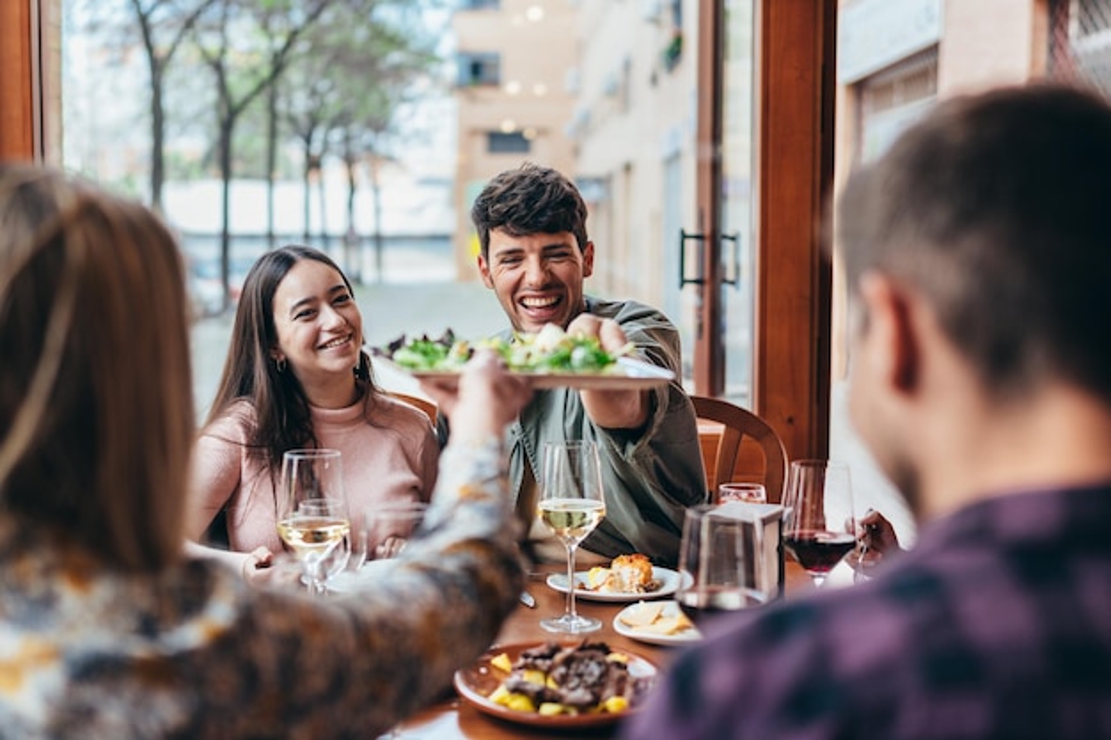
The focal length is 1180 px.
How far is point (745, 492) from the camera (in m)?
1.854
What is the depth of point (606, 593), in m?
1.842
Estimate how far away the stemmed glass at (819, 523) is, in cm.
161.9
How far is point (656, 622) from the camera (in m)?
1.634
